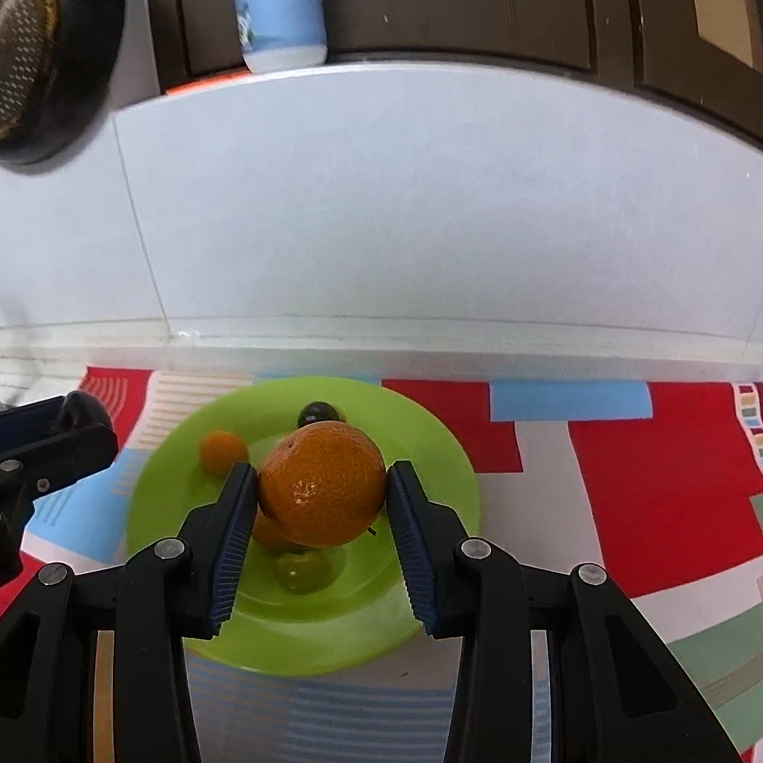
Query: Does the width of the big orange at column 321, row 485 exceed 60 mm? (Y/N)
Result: N
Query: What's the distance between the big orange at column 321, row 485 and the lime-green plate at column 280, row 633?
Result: 124 mm
